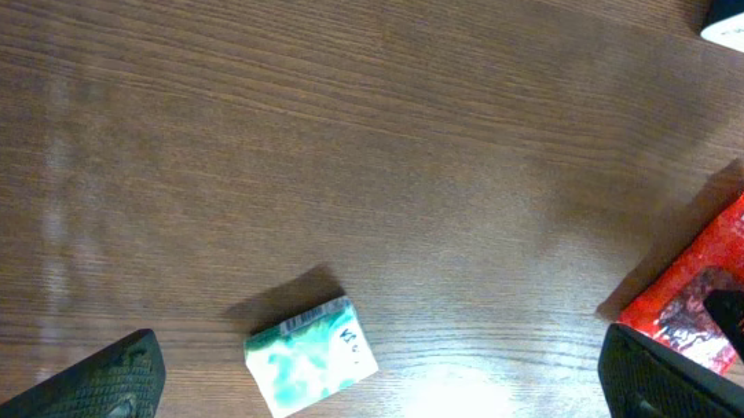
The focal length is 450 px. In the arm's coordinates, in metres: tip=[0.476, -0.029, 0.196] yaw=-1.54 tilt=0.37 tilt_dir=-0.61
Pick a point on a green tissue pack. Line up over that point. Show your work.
Green tissue pack: at (308, 354)
Going straight down, the gripper lands at: (312, 195)
Gap right in the image ≈ -0.006 m
Gap up in the image ≈ -0.097 m
Image right, in the arm's axes = (cos(yaw), sin(yaw)) = (cos(-1.54), sin(-1.54)) = (0.031, -1.000)
Image up, in the arm's axes = (-sin(yaw), cos(yaw)) = (1.000, 0.031)
Move = gap right · image right + gap up · image up = -0.006 · (0.031, -1.000) + (-0.097) · (1.000, 0.031) = (-0.097, 0.003) m
Target = tip + move = (0.476, -0.029) + (-0.097, 0.003) = (0.379, -0.026) m
Length of the move = √((-0.097)² + 0.003²) = 0.097 m
Lined up already (within 0.02 m)? 0.097 ≥ 0.02, so no
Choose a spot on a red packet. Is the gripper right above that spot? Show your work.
Red packet: at (736, 256)
Going straight down, the gripper lands at: (312, 195)
Gap right in the image ≈ 0.329 m
Gap up in the image ≈ -0.054 m
Image right, in the arm's axes = (cos(yaw), sin(yaw)) = (cos(-1.54), sin(-1.54)) = (0.031, -1.000)
Image up, in the arm's axes = (-sin(yaw), cos(yaw)) = (1.000, 0.031)
Move = gap right · image right + gap up · image up = 0.329 · (0.031, -1.000) + (-0.054) · (1.000, 0.031) = (-0.044, -0.331) m
Target = tip + move = (0.476, -0.029) + (-0.044, -0.331) = (0.432, -0.360) m
Length of the move = √((-0.044)² + (-0.331)²) = 0.334 m
Lined up (within 0.02 m)? 0.334 ≥ 0.02, so no
